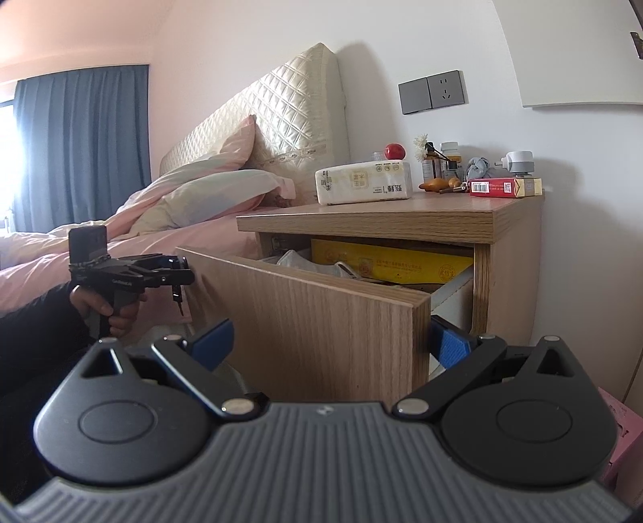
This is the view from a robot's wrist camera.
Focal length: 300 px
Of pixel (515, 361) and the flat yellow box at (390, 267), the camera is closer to pixel (515, 361).
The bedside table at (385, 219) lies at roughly 27 centimeters from the camera.
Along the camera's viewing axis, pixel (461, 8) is 50 centimeters out.
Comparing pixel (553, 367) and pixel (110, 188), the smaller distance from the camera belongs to pixel (553, 367).
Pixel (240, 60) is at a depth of 117 centimeters.
